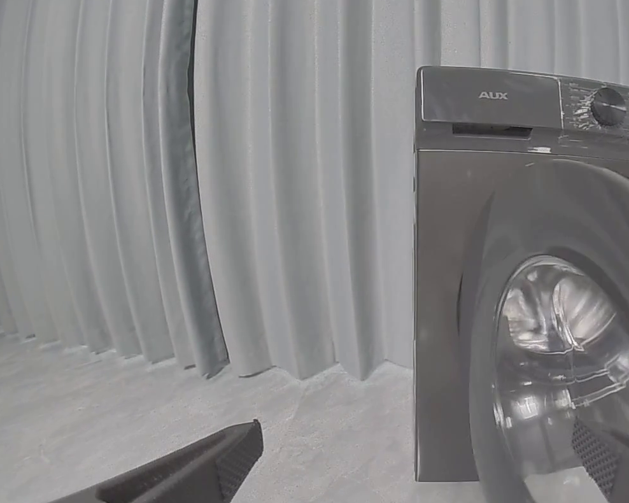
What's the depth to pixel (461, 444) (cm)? 56.9
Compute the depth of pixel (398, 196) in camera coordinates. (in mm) 937
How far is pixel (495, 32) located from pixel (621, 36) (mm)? 380
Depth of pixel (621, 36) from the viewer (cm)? 56.7
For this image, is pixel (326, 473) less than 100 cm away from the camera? yes
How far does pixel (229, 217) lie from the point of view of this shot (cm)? 104.8
